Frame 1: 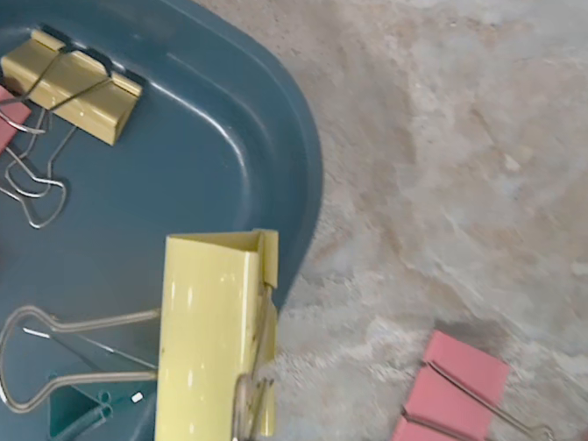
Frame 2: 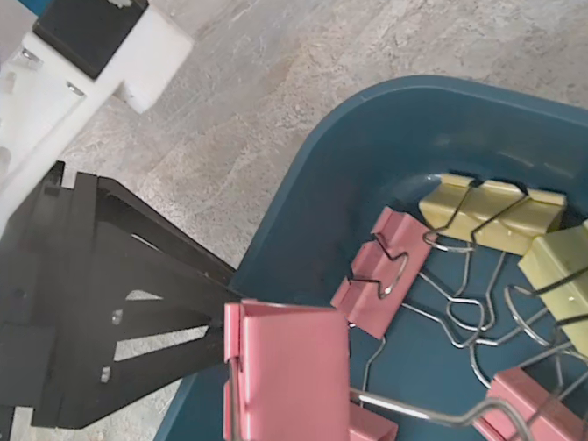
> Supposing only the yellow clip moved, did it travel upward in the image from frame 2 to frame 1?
Yes.
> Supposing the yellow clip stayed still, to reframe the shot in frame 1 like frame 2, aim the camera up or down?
Up.
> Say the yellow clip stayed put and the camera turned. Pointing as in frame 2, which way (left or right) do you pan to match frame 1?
Right.
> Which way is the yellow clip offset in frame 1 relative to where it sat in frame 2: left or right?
Left.
